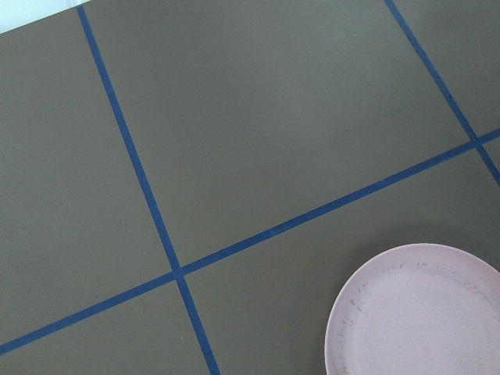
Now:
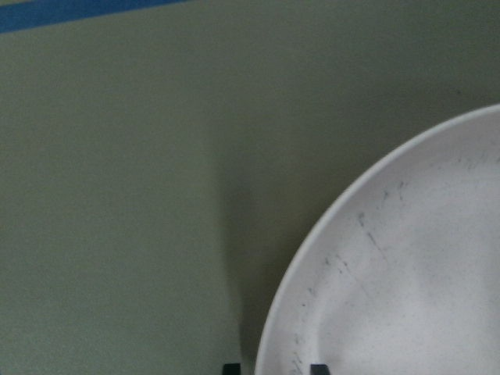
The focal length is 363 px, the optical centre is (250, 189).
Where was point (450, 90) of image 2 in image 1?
[373, 244]
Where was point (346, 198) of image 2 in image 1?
[343, 294]
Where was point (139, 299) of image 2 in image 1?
[275, 351]
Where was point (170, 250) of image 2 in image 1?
[283, 328]
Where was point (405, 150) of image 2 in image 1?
[359, 272]
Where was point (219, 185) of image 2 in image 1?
[295, 299]
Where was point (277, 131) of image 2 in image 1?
[312, 274]
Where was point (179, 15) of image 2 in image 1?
[269, 242]
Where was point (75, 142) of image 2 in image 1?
[242, 293]
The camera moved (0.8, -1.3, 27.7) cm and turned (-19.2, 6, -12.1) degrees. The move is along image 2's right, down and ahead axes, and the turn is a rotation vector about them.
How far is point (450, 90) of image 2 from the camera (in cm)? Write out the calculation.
In image 1: (373, 244)
Lens distortion: small
Corrected for the turn = (373, 244) rotated by (19.2, -6, 12.1) degrees = (330, 142)
Parallax in x = 330 - 450 = -120 px
Pixels from centre = 330 - 250 = 80 px
Depth = (focal length · move right - pixels from centre · move ahead) / parallax = (363 · 0.8 - 80 · 27.7) / (-120) = (290.4 - 2216) / (-120) = -1925.6 / (-120) = 16.0 cm
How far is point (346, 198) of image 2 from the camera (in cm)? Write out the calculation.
In image 1: (343, 294)
Lens distortion: small
Corrected for the turn = (343, 294) rotated by (19.2, -6, 12.1) degrees = (290, 182)
Parallax in x = 290 - 346 = -56 px
Pixels from centre = 290 - 250 = 40 px
Depth = (focal length · move right - pixels from centre · move ahead) / parallax = (363 · 0.8 - 40 · 27.7) / (-56) = (290.4 - 1108) / (-56) = -817.6 / (-56) = 14.6 cm
